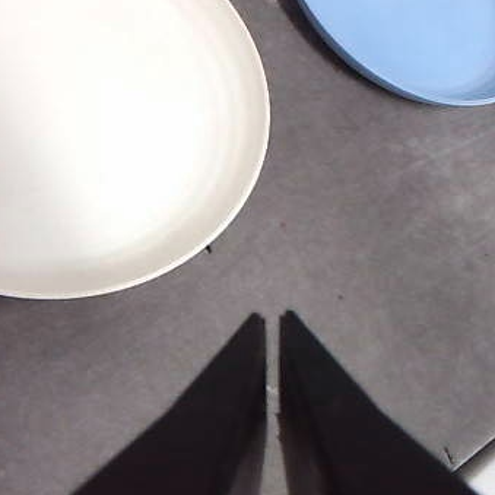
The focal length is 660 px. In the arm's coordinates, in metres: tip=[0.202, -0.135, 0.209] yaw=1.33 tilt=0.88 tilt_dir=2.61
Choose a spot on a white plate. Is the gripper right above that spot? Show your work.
White plate: pixel (34, 97)
Where the gripper would land: (133, 435)
Offset right in the picture: about -0.062 m
Offset up in the picture: about 0.148 m
Picture right, in the arm's axes = (cos(yaw), sin(yaw)) = (cos(1.33), sin(1.33)) = (0.238, 0.971)
Picture up, in the arm's axes = (-sin(yaw), cos(yaw)) = (-0.971, 0.238)
Move = offset right * picture right + offset up * picture up = -0.062 * (0.238, 0.971) + 0.148 * (-0.971, 0.238) = (-0.158, -0.025) m
New position = tip + move = (0.202, -0.135) + (-0.158, -0.025) = (0.044, -0.160) m
Distance to move = sqrt((-0.158)^2 + (-0.025)^2) = 0.160 m
Lined up (within 0.02 m)? 0.160 >= 0.02, so no
